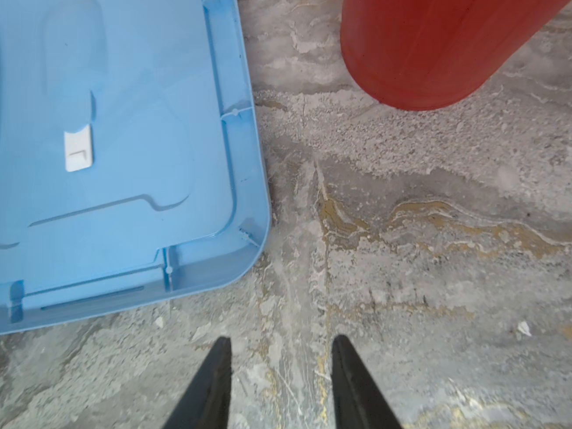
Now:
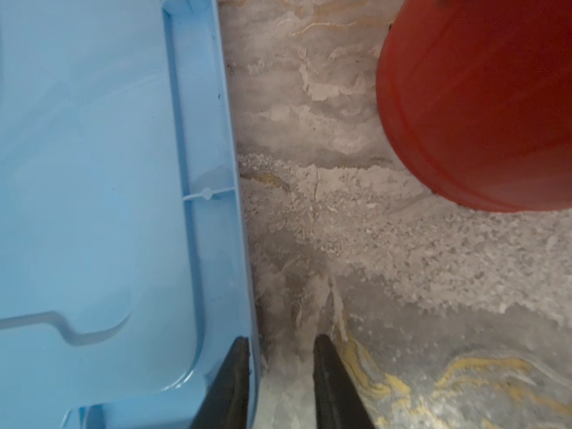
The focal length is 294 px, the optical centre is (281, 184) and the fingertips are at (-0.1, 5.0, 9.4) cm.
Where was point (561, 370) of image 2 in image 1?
[469, 207]
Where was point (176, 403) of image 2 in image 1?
[221, 245]
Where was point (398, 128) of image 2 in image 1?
[352, 61]
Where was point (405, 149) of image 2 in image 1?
[358, 75]
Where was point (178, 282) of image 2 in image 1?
[218, 171]
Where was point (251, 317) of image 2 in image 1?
[266, 189]
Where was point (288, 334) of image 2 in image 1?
[289, 198]
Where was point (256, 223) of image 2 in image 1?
[267, 132]
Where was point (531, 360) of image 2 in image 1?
[448, 202]
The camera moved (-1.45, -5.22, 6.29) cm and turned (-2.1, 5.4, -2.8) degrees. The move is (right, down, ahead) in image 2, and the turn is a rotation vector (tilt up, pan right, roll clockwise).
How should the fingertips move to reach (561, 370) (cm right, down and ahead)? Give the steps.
In image 1: (469, 207)
Lens distortion: small
Without the rotation = (469, 207) rotated by (2.1, -5.4, 2.8) degrees = (431, 203)
Disparity in y = 203 - 370 = -167 px
Pixels from centre = 203 - 184 = 19 px
Depth = (focal length * move down - pixels from centre * move ahead) / disparity = (294 * (-5.22) - 19 * 6.29) / (-167) = (-1534.68 - 119.51) / (-167) = -1654.19 / (-167) = 9.9 cm
Right of the camera ≈ 9.5 cm
Down from the camera ≈ 5.9 cm
Offset = (right, down, depth) - fingertips = (9.5, 5.9, 9.9) - (-0.1, 5.0, 9.4) = (9.6, 0.9, 0.5) cm
Would closing now pinch that exact spot? no
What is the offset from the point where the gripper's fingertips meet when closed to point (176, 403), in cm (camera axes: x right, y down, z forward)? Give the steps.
In image 1: (221, 245)
Lens distortion: small
Without the rotation = (221, 245) rotated by (2.1, -5.4, 2.8) degrees = (189, 231)
Disparity in y = 231 - 403 = -172 px
Pixels from centre = 231 - 184 = 47 px
Depth = (focal length * move down - pixels from centre * move ahead) / disparity = (294 * (-5.22) - 47 * 6.29) / (-172) = (-1534.68 - 295.63) / (-172) = -1830.31 / (-172) = 10.6 cm
Right of the camera ≈ -3.8 cm
Down from the camera ≈ 7.4 cm
Offset = (right, down, depth) - fingertips = (-3.8, 7.4, 10.6) - (-0.1, 5.0, 9.4) = (-3.7, 2.4, 1.2) cm
Would closing now pinch that exact spot? no
